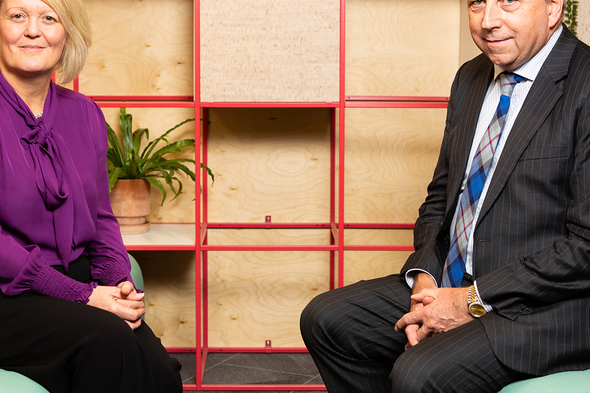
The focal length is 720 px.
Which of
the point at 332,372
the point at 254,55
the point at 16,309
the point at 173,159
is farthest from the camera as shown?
the point at 173,159

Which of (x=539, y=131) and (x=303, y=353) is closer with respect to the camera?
(x=539, y=131)

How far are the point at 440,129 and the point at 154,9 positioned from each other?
1.30m

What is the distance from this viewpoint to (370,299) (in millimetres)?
1892

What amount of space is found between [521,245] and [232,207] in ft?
5.32

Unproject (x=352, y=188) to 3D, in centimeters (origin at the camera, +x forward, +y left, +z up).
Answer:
(311, -24, 3)

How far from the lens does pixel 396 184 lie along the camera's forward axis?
10.2 ft

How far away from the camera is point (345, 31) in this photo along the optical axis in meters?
2.94

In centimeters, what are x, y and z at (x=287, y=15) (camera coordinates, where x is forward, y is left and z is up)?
(252, 3, 64)

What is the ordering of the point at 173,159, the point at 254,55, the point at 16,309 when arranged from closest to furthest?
the point at 16,309, the point at 254,55, the point at 173,159

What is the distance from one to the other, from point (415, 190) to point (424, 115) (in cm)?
32

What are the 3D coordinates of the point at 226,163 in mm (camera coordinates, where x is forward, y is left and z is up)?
(3063, 289, 140)

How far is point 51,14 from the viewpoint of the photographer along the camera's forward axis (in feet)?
5.76

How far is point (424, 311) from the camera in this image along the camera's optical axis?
172 cm

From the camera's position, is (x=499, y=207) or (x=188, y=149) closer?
(x=499, y=207)

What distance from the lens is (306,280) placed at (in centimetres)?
316

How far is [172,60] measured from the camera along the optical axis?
2.99 metres

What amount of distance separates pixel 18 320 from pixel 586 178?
49.9 inches

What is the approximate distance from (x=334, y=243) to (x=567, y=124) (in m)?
1.40

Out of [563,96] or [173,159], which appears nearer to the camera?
[563,96]

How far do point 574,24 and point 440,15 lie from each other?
60 centimetres

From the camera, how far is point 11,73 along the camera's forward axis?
5.82 ft

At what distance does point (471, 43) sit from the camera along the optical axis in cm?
282
